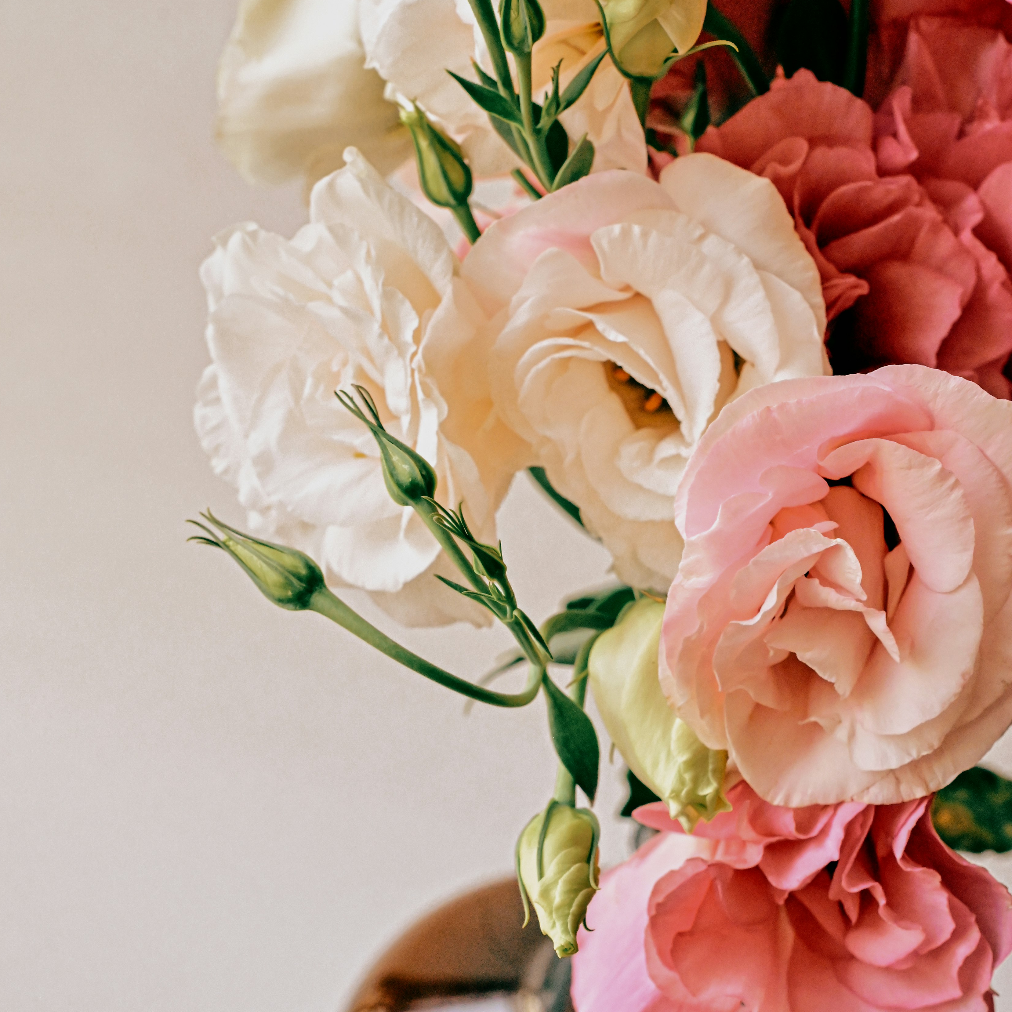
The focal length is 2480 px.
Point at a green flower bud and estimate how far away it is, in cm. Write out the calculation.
Position in the image: (653, 719)
Edge pixels: (612, 629), (699, 821)
Apparent span = √((699 − 612)² + (821 − 629)²) = 211 px
True span ≈ 3.2 cm
Distance = focal length × true span / apparent span = 2480 × 3.2 / 211 = 37.6 cm
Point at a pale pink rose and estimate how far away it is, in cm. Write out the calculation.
Position in the image: (806, 957)
Edge pixels: (592, 920), (987, 991)
Apparent span = √((987 − 592)² + (991 − 920)²) = 401 px
True span ≈ 6.4 cm
Distance = focal length × true span / apparent span = 2480 × 6.4 / 401 = 39.6 cm
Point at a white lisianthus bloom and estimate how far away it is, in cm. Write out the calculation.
Position in the image: (333, 344)
Edge pixels: (315, 189), (400, 618)
Apparent span = √((400 − 315)² + (618 − 189)²) = 437 px
True span ≈ 6.8 cm
Distance = focal length × true span / apparent span = 2480 × 6.8 / 437 = 38.6 cm
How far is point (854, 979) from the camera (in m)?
0.40
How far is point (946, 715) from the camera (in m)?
0.35
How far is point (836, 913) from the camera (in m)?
0.40
